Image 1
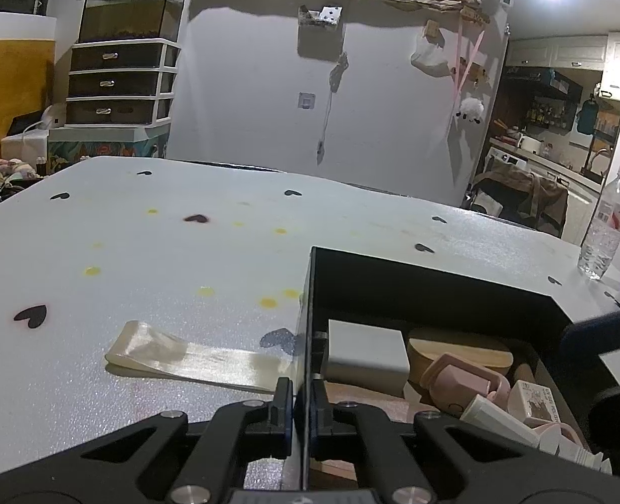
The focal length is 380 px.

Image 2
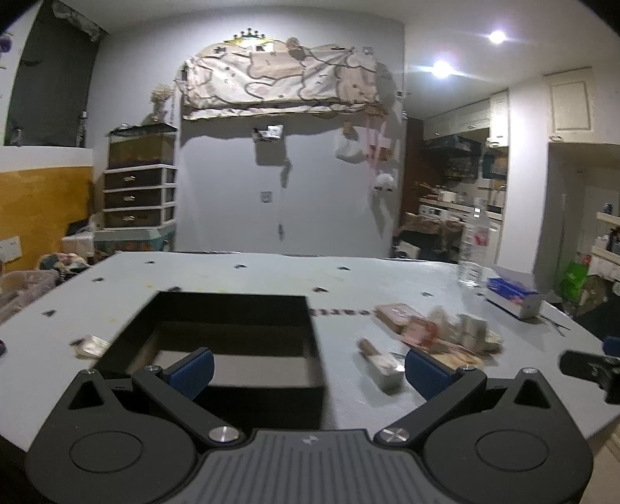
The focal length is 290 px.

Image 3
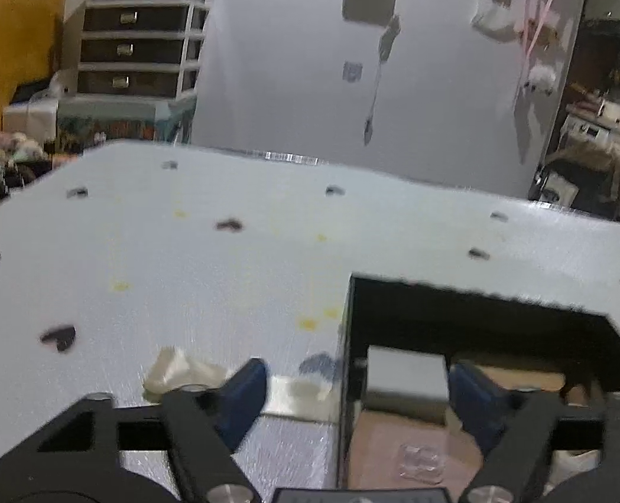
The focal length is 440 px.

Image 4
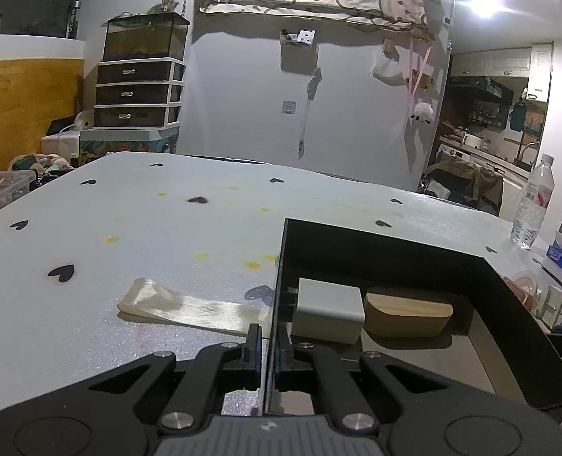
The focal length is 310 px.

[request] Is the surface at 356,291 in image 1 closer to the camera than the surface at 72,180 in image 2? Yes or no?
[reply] Yes
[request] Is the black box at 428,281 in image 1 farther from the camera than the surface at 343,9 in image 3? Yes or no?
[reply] No
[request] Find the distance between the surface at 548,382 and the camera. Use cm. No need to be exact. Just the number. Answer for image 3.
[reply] 26
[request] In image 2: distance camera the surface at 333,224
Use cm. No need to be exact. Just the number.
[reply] 145
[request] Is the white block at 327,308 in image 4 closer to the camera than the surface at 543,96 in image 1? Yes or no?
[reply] Yes
